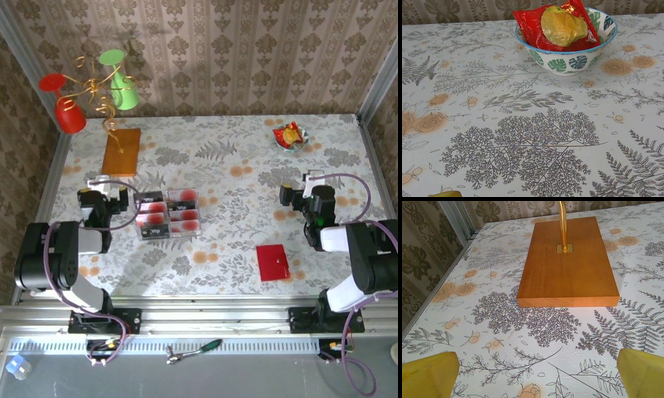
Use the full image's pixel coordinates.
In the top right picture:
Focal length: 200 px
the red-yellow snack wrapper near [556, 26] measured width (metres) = 0.055
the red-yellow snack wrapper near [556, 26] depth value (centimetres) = 24.5
